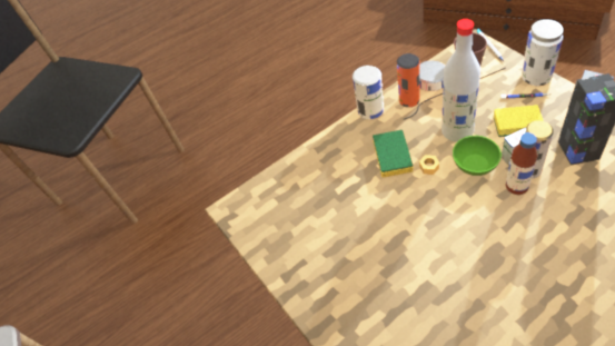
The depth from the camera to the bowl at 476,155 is 1.116 meters.
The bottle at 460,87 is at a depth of 1.021 meters.
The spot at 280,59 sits 2.630 meters from the camera.
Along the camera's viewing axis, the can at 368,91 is 1.168 meters out.
